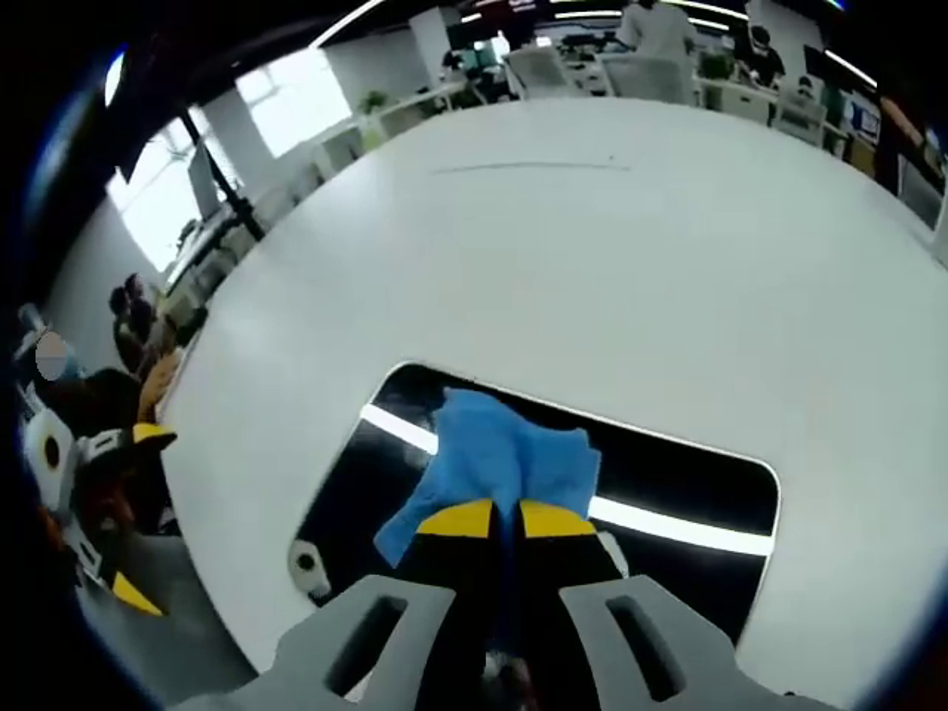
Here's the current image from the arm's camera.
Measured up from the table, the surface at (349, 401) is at 0.0 cm.
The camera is 14.5 cm above the table.
